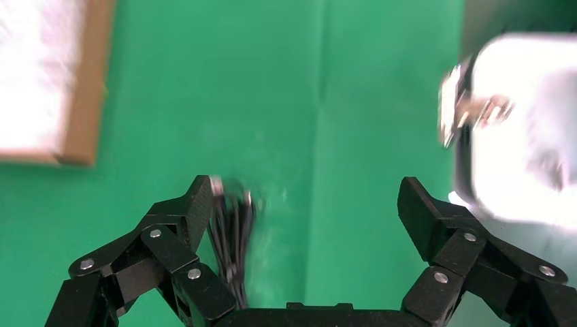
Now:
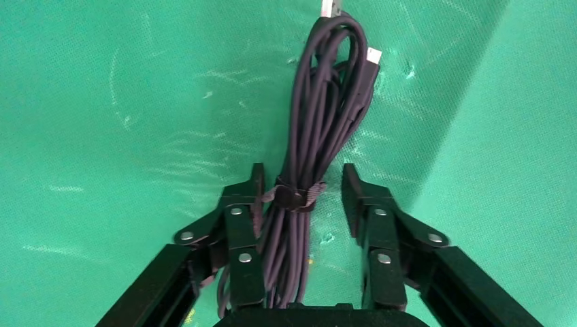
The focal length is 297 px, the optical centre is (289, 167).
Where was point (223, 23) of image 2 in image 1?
hidden
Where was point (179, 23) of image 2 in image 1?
hidden
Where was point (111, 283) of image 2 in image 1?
out of view
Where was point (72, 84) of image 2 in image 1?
hidden
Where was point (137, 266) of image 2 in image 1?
out of view
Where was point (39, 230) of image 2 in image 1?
out of view
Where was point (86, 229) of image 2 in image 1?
out of view
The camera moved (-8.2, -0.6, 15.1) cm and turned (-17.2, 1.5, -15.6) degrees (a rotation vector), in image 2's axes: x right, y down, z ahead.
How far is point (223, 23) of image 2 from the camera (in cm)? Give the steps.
Same point in image 1: hidden, so can't triangulate
Depth by eye: about 15.2 cm
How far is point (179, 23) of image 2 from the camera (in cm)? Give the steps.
Same point in image 1: hidden, so can't triangulate
Depth by eye: about 15.2 cm
